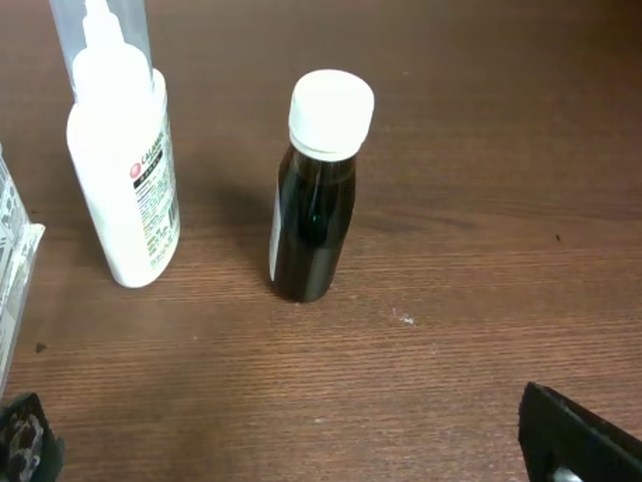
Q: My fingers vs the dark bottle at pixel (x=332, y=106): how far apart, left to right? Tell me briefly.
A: 0.024 metres to the right, more or less.
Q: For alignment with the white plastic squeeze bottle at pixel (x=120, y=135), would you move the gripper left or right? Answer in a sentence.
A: It's left for the white plastic squeeze bottle at pixel (x=120, y=135).
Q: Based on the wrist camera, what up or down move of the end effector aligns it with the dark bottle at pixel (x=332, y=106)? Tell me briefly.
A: Around 0.051 metres up, I think.
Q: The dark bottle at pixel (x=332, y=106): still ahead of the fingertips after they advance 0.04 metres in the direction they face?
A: Yes.
